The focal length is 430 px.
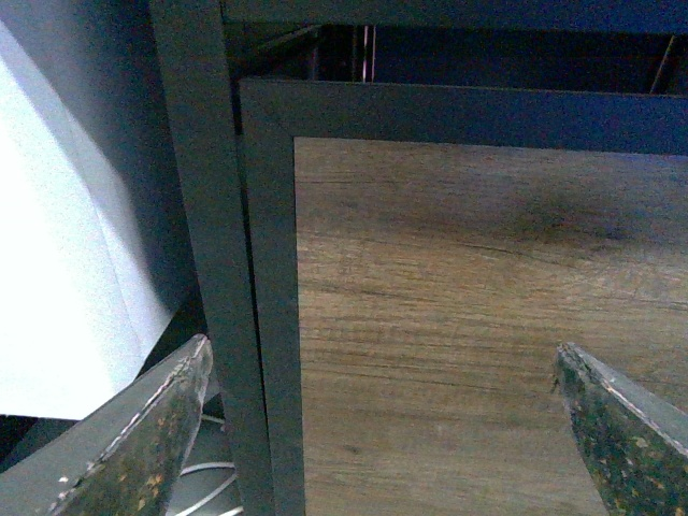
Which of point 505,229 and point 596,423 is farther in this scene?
point 505,229

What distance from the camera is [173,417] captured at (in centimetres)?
8.2

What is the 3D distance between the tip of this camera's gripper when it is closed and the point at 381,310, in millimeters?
170

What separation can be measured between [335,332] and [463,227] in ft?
0.354

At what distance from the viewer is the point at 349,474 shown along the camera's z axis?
36.9cm

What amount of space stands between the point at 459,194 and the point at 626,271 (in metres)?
0.111

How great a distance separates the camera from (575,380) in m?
0.092

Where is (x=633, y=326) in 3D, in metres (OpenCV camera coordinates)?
(0.180, 0.039, 0.263)

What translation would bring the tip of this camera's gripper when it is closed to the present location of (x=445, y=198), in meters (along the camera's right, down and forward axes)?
(0.045, -0.055, 0.125)

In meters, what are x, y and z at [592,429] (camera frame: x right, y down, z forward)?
(0.050, 0.034, 0.086)

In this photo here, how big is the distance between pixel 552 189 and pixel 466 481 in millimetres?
266

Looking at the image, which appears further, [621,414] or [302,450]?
[302,450]

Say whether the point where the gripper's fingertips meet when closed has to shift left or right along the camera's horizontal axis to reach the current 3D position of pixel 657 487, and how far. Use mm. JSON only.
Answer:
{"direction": "right", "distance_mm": 44}

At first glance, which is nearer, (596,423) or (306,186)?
(596,423)

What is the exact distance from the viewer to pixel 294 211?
0.226 meters

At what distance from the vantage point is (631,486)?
7.7 cm

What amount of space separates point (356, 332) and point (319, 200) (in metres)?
0.097

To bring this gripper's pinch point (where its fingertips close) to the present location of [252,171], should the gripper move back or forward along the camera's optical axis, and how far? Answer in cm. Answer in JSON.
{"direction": "forward", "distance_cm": 11.2}

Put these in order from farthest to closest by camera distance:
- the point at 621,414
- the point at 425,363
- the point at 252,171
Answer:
the point at 425,363, the point at 252,171, the point at 621,414

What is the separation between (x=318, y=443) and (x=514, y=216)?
0.777 feet

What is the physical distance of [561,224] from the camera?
231 mm

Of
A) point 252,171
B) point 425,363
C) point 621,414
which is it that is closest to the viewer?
point 621,414

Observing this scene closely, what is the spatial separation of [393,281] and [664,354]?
0.600 ft

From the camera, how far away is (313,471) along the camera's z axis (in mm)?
369

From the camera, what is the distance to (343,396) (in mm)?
317

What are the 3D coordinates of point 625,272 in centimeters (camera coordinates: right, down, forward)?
(16.2, 0.6, 24.5)

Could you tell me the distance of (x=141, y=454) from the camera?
0.072 meters
